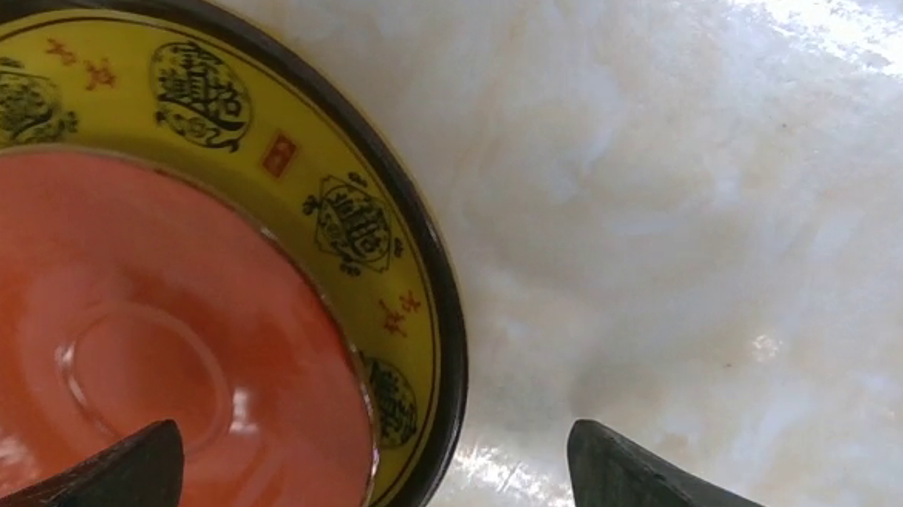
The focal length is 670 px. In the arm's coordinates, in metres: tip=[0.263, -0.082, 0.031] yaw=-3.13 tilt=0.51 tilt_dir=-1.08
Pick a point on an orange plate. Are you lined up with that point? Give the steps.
Orange plate: pixel (125, 353)
Spot straight below the gripper: (375, 433)
Offset right in the picture ≈ -0.059 m
Offset up in the picture ≈ 0.013 m
Picture right, in the arm's axes = (cos(yaw), sin(yaw)) = (cos(-3.13), sin(-3.13)) = (-1.000, -0.012)
Picture up, in the arm's axes = (-sin(yaw), cos(yaw)) = (0.012, -1.000)
Move = offset right * picture right + offset up * picture up = -0.059 * (-1.000, -0.012) + 0.013 * (0.012, -1.000) = (0.059, -0.012) m
Goal = tip + move = (0.263, -0.082) + (0.059, -0.012) = (0.322, -0.094) m
Length of the move = sqrt(0.059^2 + (-0.012)^2) = 0.060 m
Lined up (within 0.02 m)? 0.060 >= 0.02, so no
